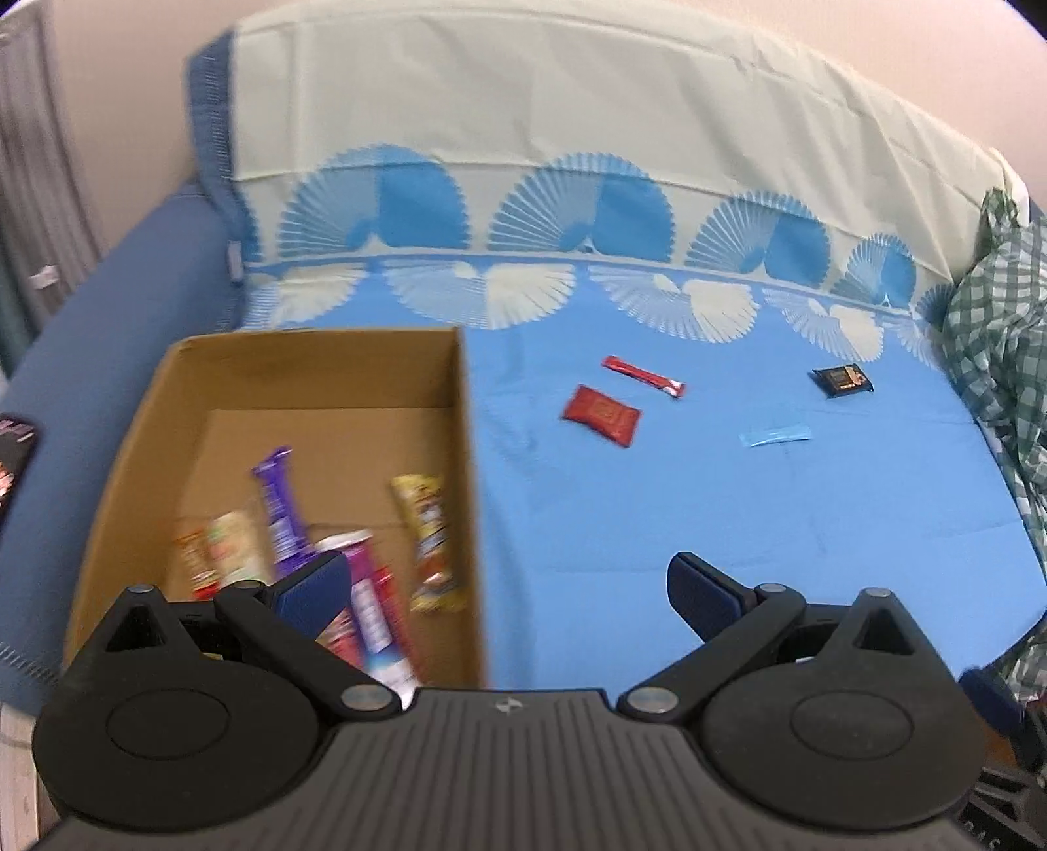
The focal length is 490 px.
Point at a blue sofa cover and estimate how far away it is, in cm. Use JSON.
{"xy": [752, 510], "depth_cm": 46.0}
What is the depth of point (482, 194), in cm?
59.2
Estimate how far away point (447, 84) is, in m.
0.489
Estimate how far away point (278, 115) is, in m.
0.476
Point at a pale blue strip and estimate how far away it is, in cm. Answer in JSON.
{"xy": [774, 434], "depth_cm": 52.9}
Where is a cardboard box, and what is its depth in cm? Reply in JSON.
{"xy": [464, 459], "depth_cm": 35.1}
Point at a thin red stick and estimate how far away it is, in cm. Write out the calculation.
Position in the image: (644, 376)
Edges: (603, 359), (685, 393)
Span in pixels = sqrt((685 - 603)**2 + (393 - 359)**2) = 89 px
Physical span ~ 10.6 cm
Depth = focal length * physical span / span in pixels = 490 * 10.6 / 89 = 58.4 cm
